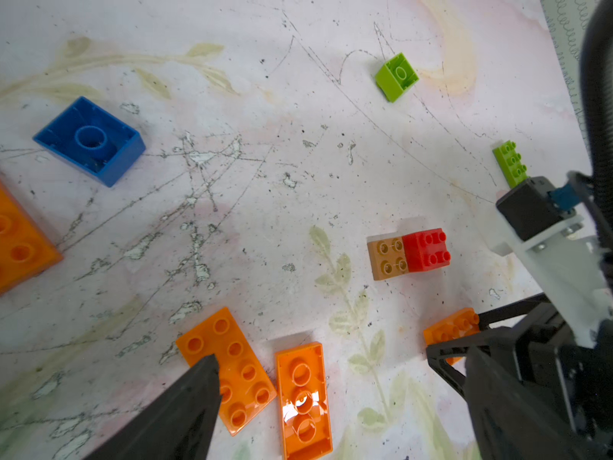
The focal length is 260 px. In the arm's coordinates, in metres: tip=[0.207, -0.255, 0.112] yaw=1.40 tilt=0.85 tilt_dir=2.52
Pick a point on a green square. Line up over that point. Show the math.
Green square: pixel (396, 77)
Going straight down, the gripper lands at: (280, 337)
Error right in the image ≈ 0.095 m
Error up in the image ≈ 0.226 m
Image right, in the arm's axes = (cos(yaw), sin(yaw)) = (cos(1.40), sin(1.40)) = (0.170, 0.985)
Image up, in the arm's axes = (-sin(yaw), cos(yaw)) = (-0.985, 0.170)
Move = error right × image right + error up × image up = 0.095 × (0.170, 0.985) + 0.226 × (-0.985, 0.170) = (-0.206, 0.132) m
New position = tip + move = (0.207, -0.255) + (-0.206, 0.132) = (0.001, -0.123) m
Distance to move = √((-0.206)² + 0.132²) = 0.245 m
Already lined up (within 0.02 m)? 0.245 ≥ 0.02, so no
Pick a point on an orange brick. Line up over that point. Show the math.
Orange brick: pixel (215, 337)
Going straight down, the gripper lands at: (280, 337)
Error right in the image ≈ -0.042 m
Error up in the image ≈ 0.003 m
Image right, in the arm's axes = (cos(yaw), sin(yaw)) = (cos(1.40), sin(1.40)) = (0.170, 0.985)
Image up, in the arm's axes = (-sin(yaw), cos(yaw)) = (-0.985, 0.170)
Move = error right × image right + error up × image up = -0.042 × (0.170, 0.985) + 0.003 × (-0.985, 0.170) = (-0.010, -0.041) m
New position = tip + move = (0.207, -0.255) + (-0.010, -0.041) = (0.197, -0.296) m
Distance to move = √((-0.010)² + (-0.041)²) = 0.042 m
Already lined up (within 0.02 m)? 0.042 ≥ 0.02, so no
